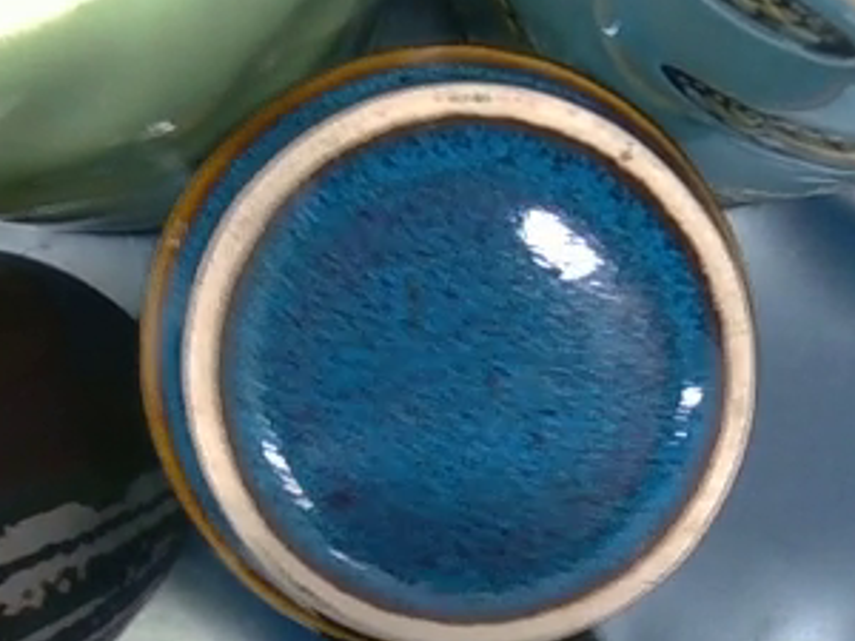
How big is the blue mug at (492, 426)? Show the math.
Actual size ≈ 5.4 cm
Edges: (294, 95), (606, 616)
Apparent size = √((606 − 294)² + (616 − 95)²) = 607 px
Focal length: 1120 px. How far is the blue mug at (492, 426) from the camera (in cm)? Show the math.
Depth = focal length × actual size / apparent size = 1120 × 5.4 / 607 = 10.0 cm
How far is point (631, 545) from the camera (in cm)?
10.2
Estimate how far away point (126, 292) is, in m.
0.17
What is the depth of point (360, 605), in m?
0.10
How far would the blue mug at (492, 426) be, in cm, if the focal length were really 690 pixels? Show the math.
Depth = focal length × actual size / apparent size = 690 × 5.4 / 607 = 6.1 cm
